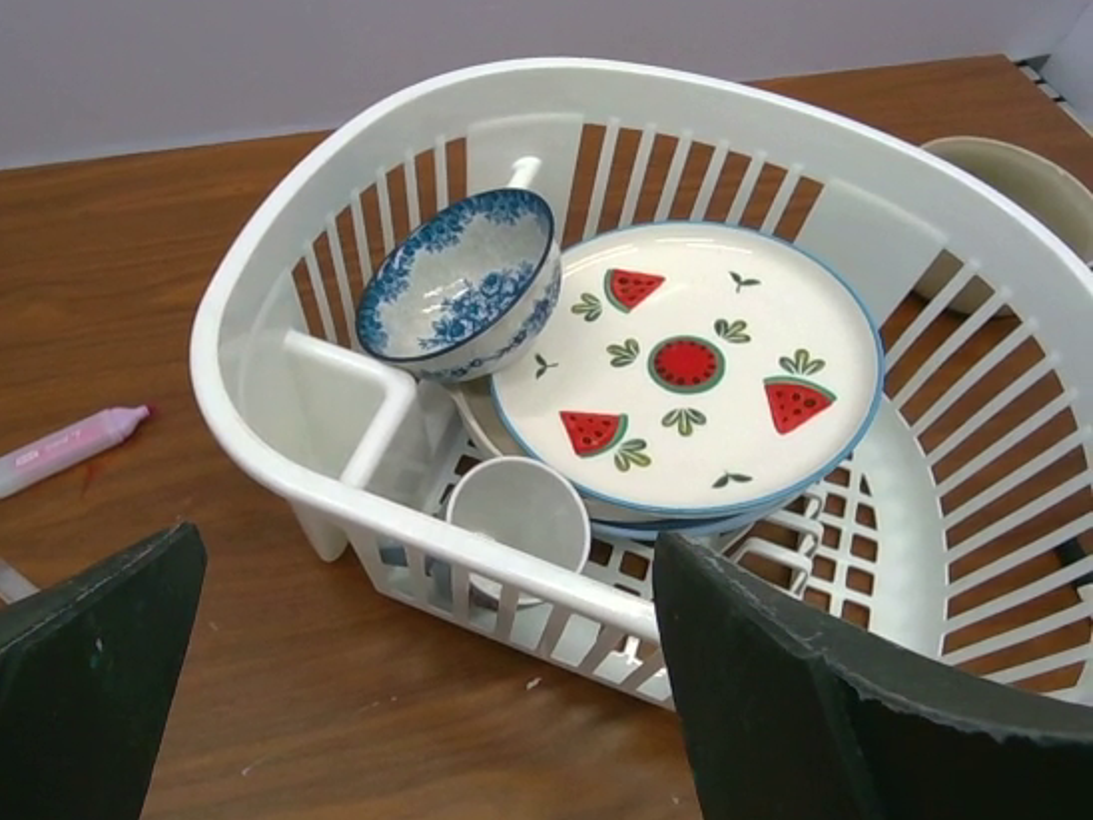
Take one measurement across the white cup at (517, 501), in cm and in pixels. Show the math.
Actual span ≈ 6.4 cm
Endpoints: (460, 479), (588, 529)
Span in pixels = sqrt((588 - 460)^2 + (529 - 479)^2) = 137 px
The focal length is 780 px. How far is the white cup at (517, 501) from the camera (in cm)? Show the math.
Distance from the camera = focal length * actual span / span in pixels = 780 * 6.4 / 137 = 36.4 cm
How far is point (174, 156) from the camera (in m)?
0.618
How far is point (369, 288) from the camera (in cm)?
43.3
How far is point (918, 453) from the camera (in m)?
0.466
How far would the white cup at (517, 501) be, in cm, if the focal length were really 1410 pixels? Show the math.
Distance from the camera = focal length * actual span / span in pixels = 1410 * 6.4 / 137 = 65.9 cm
